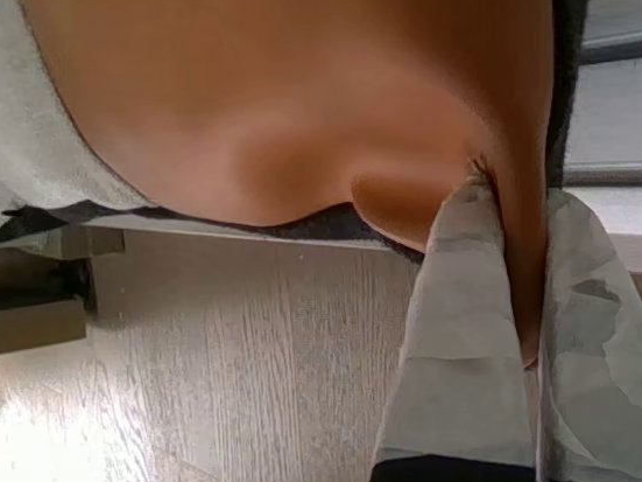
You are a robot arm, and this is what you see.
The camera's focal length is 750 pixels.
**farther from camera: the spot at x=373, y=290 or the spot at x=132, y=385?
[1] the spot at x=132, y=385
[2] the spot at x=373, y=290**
1

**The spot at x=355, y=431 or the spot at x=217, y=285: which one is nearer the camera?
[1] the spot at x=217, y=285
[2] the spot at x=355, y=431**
2

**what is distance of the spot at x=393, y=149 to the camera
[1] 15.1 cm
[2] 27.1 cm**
1

